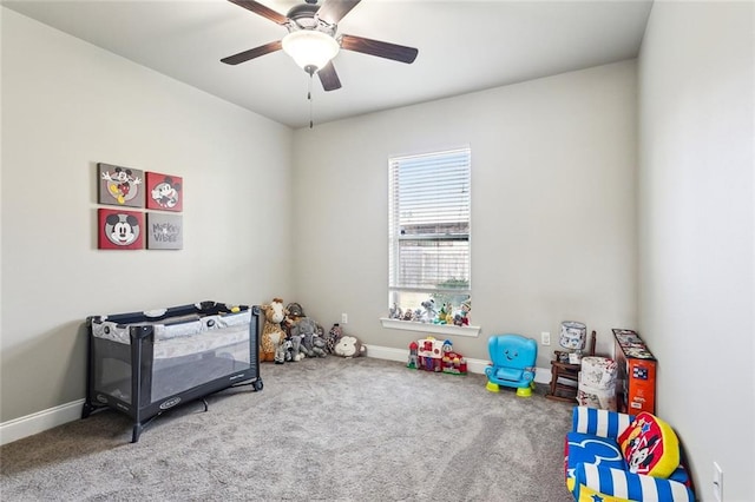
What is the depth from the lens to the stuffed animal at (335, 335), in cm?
418.0
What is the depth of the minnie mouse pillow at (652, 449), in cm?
164.9
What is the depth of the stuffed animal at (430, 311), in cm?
384.4
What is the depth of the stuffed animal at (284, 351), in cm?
386.7
